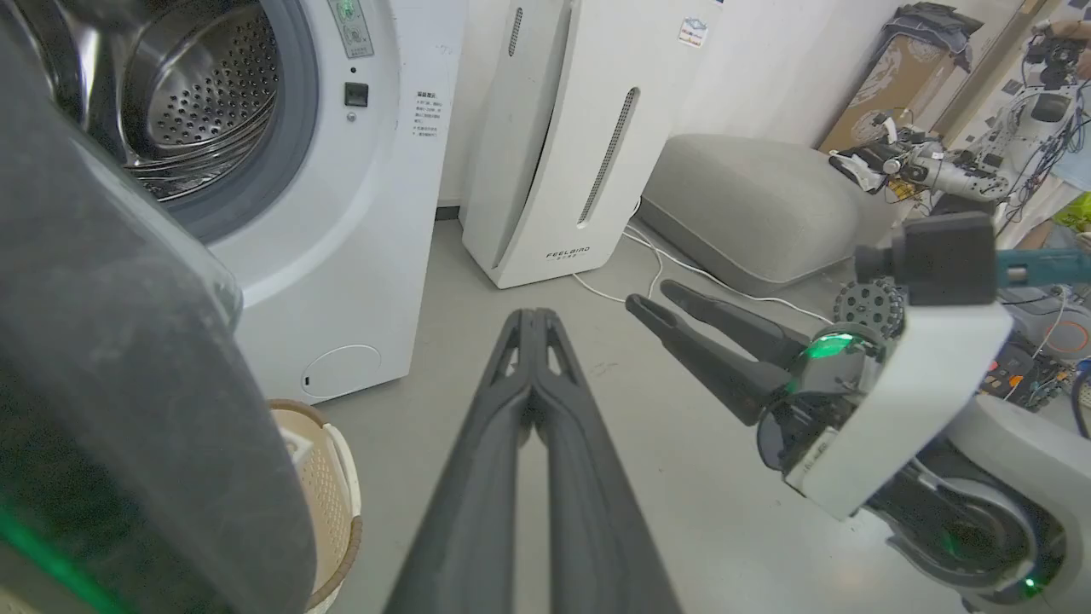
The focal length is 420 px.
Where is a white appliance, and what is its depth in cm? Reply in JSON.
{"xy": [600, 56], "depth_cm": 70.1}
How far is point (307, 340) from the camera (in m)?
0.542
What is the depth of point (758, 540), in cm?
69.5
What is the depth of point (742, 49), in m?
1.303
